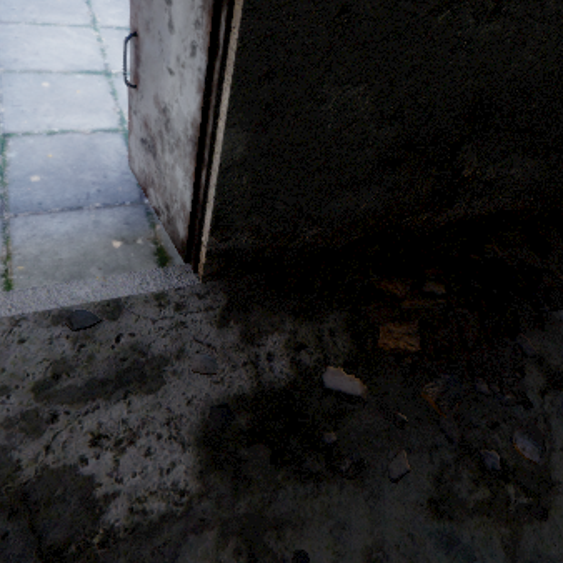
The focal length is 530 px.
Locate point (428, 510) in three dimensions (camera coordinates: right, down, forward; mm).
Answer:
(879, 1311, 3232)

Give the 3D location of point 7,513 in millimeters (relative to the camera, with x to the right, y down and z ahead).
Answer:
(-1299, 1091, 2888)

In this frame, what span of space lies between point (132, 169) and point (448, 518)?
11.4ft

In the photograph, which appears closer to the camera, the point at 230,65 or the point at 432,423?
the point at 230,65

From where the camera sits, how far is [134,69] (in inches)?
149

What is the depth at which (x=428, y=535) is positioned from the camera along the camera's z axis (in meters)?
3.14

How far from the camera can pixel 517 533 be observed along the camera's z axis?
3232 millimetres

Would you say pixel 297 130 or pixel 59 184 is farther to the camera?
pixel 59 184

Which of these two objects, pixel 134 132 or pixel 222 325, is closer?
pixel 222 325

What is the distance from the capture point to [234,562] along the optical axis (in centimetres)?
291

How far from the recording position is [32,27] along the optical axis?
19.2 ft

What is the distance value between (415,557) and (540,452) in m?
1.16

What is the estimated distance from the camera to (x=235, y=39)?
253cm

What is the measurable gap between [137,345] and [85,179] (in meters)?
1.75

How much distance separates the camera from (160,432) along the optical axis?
3.25 meters

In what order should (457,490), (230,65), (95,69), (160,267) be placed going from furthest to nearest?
(95,69) > (160,267) > (457,490) > (230,65)

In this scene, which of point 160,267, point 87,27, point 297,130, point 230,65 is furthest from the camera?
point 87,27

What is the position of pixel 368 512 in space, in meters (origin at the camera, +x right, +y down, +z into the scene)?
(0.51, 1.28, 3.17)

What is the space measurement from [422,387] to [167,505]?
69.6 inches

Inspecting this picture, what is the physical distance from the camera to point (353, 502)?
3.19 metres

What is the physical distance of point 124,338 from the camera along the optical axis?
3.58 metres

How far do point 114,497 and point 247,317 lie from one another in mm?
1347

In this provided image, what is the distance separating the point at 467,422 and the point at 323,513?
3.88ft
